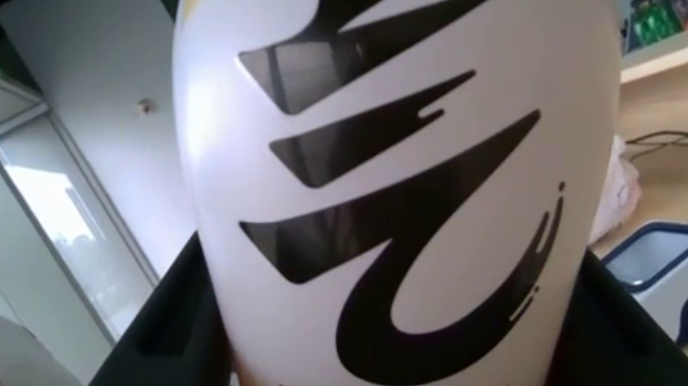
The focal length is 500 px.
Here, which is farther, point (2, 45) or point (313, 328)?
point (2, 45)

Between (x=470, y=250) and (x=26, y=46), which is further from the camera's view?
(x=26, y=46)

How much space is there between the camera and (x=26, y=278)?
101.31 inches

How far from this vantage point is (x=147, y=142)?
373.8 centimetres

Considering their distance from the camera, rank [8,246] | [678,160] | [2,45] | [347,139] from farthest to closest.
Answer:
[2,45] → [8,246] → [678,160] → [347,139]

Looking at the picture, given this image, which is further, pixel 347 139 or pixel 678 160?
pixel 678 160

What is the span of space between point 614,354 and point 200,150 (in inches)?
2.78

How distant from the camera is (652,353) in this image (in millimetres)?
77

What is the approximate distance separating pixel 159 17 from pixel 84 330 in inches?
90.93

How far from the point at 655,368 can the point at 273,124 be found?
0.222 ft

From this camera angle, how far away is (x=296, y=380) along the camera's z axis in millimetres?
77

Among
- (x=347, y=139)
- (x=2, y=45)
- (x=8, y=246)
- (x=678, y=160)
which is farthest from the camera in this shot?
(x=2, y=45)

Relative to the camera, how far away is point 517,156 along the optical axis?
2.46 inches

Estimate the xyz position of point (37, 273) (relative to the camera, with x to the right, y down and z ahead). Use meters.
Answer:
(-1.621, 0.428, 2.590)

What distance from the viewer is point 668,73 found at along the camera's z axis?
81.0cm

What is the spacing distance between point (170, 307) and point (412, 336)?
0.044 metres

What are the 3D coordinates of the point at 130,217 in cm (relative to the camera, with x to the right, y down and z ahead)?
(-161.5, 18.8, 374.8)

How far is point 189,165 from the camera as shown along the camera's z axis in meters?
0.072

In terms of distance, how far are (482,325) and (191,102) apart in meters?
0.052

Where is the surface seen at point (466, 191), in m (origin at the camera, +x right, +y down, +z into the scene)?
(0.015, 0.000, 0.063)

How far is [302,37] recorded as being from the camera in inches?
2.30

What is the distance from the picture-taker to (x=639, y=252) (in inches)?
18.83
